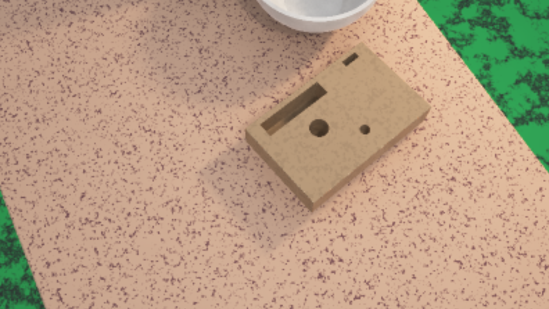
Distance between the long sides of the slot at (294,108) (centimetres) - 1.7 centimeters
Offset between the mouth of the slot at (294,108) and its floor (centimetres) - 2.6 centimeters
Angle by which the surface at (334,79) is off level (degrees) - 0 deg
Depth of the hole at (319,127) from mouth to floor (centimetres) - 2.6 centimeters
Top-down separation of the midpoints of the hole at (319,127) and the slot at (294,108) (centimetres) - 3.3 centimeters
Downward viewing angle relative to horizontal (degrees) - 66 deg
